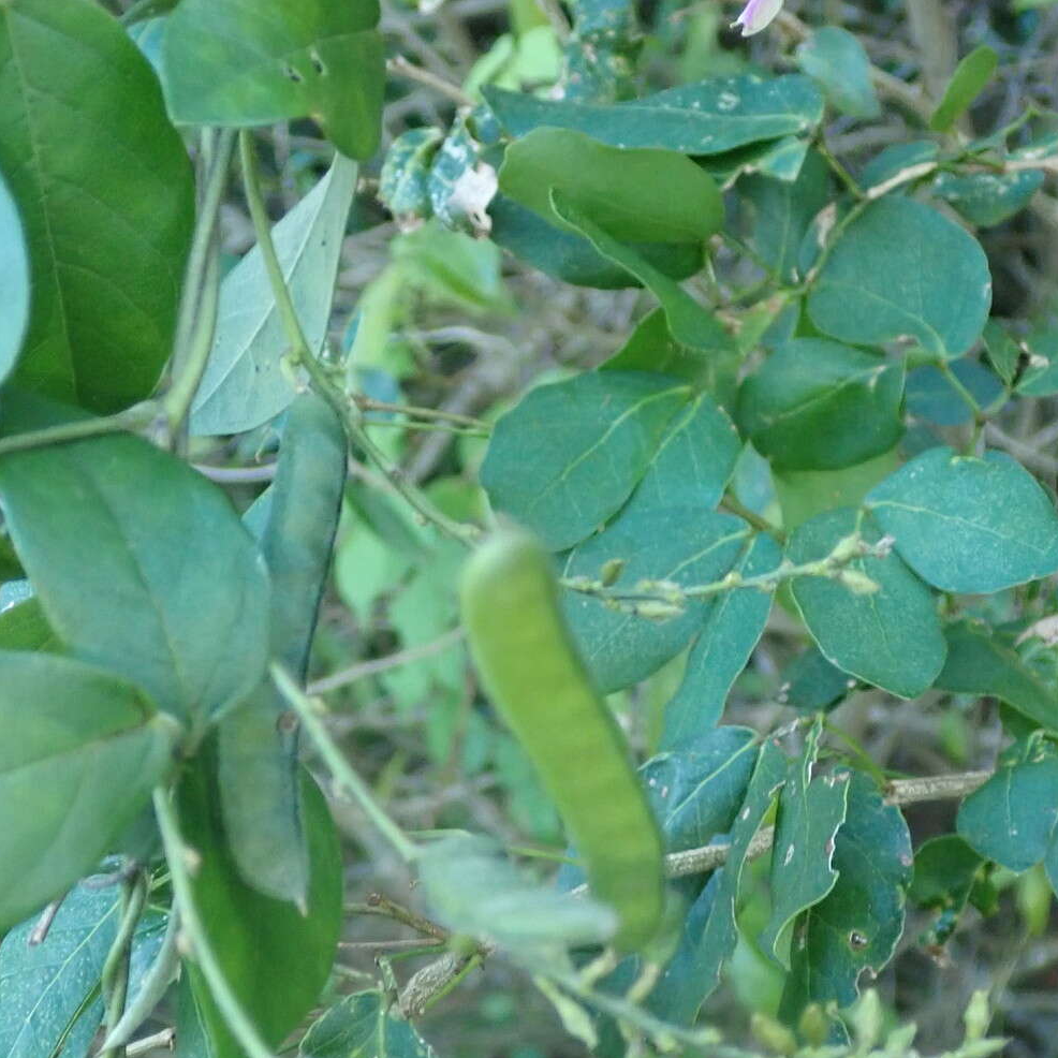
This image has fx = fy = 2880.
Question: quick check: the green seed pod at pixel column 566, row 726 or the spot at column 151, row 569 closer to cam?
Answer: the green seed pod at pixel column 566, row 726

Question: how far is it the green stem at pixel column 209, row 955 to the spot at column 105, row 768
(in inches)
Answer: ~1.1 inches

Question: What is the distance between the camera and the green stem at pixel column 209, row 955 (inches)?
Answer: ~14.2 inches

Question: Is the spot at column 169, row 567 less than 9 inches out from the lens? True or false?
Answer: false

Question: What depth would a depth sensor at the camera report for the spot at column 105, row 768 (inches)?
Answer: ~14.6 inches

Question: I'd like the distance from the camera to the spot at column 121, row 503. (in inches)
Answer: ~15.4 inches

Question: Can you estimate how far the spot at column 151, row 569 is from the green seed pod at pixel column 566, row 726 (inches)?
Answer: ~3.2 inches

